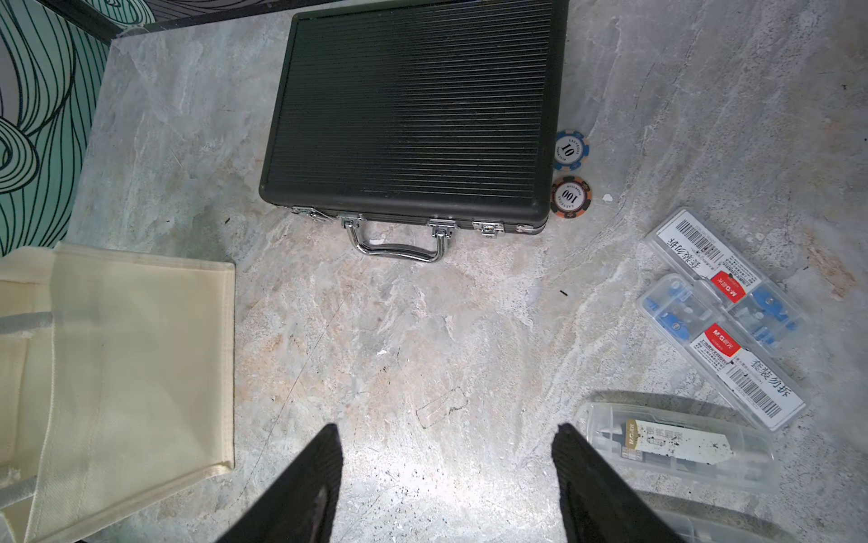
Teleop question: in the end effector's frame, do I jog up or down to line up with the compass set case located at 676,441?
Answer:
down
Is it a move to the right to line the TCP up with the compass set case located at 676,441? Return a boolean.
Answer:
True
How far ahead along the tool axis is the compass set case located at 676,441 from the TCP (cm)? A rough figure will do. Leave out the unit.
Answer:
11
